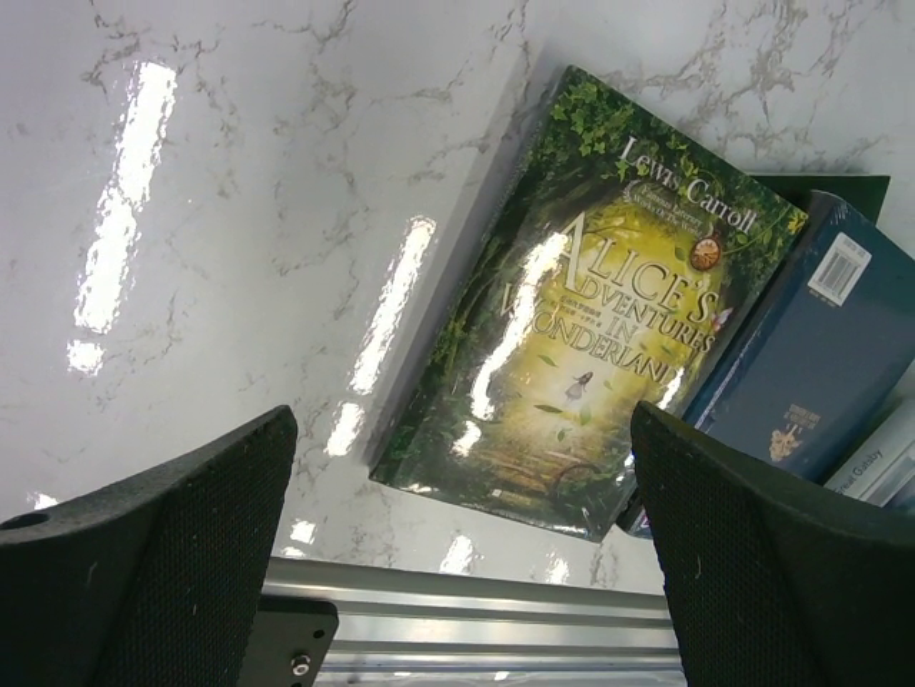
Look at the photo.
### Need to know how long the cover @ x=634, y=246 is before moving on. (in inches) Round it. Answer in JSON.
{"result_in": 8}

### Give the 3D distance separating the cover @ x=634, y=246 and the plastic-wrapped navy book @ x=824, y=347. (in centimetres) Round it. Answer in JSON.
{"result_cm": 15}

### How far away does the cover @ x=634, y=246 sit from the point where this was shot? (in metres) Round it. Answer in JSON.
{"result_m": 0.27}

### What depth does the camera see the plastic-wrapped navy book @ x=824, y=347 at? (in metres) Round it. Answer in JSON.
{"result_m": 0.32}

